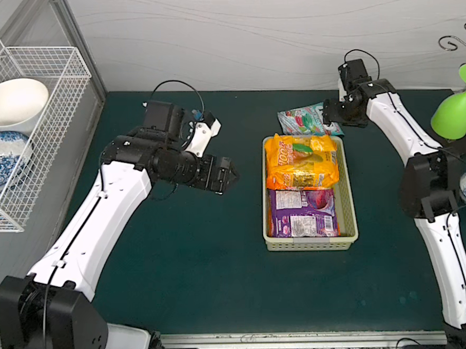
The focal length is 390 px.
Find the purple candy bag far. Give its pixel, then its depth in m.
(293, 212), 0.894 m
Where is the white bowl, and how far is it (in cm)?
(1, 101), 71.4 cm
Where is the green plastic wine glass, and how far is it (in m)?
(452, 119), 0.890 m
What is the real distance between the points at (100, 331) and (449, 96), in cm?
81.2
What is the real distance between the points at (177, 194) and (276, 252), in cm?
31.1
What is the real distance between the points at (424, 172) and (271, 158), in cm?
38.3
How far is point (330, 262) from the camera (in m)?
0.89
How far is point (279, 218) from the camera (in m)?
0.88
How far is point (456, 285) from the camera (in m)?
0.68
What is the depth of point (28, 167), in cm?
62.0
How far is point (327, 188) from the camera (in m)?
0.95
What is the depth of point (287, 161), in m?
0.95
